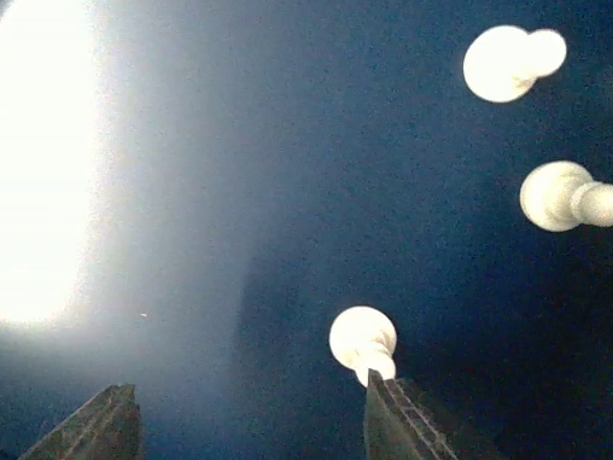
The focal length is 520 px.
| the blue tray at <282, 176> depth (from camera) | 12 cm |
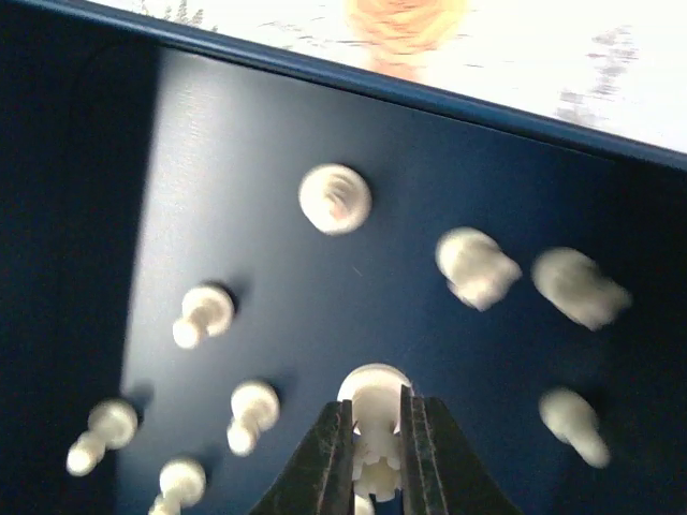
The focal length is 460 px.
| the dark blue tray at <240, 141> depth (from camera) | 14 cm |
